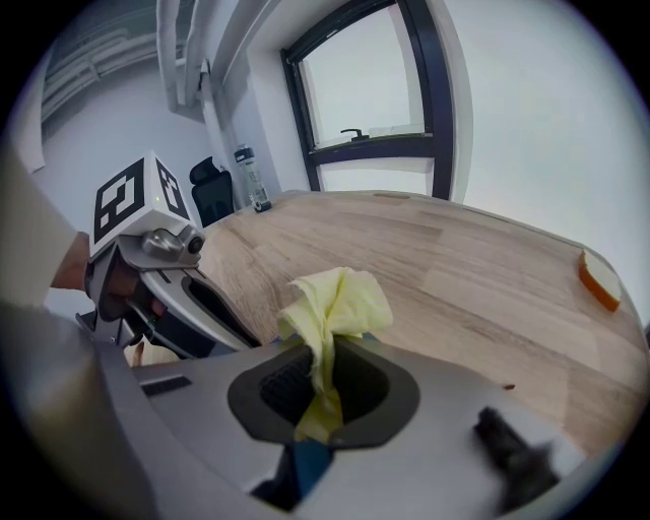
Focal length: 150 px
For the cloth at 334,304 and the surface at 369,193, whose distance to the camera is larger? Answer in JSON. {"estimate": "surface at 369,193"}
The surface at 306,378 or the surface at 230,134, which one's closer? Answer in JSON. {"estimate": "surface at 306,378"}
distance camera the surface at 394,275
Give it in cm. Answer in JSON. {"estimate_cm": 17.1}
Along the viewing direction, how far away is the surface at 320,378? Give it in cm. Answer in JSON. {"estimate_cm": 8.7}
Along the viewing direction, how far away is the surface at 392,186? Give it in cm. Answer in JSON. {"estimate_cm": 76.4}
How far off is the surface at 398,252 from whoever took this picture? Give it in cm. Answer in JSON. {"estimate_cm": 20.4}
